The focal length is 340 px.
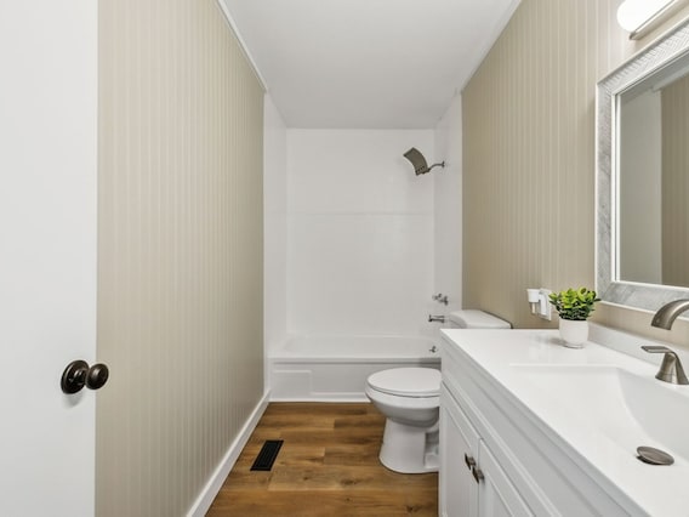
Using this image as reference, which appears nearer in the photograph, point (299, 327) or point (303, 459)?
point (303, 459)

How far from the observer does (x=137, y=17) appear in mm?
1048

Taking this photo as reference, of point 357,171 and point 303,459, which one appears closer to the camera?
point 303,459

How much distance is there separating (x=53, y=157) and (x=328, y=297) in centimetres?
278

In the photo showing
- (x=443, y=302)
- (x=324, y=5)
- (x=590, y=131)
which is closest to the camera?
(x=590, y=131)

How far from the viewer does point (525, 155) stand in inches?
61.4

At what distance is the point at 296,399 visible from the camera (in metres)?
2.65

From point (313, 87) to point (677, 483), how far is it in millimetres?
2707

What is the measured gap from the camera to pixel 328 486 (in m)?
1.67

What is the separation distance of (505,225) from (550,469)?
1.41 m

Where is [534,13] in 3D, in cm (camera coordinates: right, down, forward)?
(85, -110, 148)

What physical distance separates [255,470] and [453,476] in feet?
3.75

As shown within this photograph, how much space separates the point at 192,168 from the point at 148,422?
3.17ft

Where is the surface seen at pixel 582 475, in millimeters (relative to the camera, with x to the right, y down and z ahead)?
(360, 327, 496)

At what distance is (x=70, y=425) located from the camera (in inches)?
27.5

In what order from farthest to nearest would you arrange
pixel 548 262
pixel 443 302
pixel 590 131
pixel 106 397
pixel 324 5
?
pixel 443 302
pixel 324 5
pixel 548 262
pixel 590 131
pixel 106 397

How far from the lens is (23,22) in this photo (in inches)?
22.9

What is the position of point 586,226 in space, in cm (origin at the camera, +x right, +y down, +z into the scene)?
(86, -11, 117)

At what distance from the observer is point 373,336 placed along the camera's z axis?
3284 millimetres

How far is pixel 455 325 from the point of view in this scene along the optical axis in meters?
2.12

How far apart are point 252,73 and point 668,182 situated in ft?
7.36

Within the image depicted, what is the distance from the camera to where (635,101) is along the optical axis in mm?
988
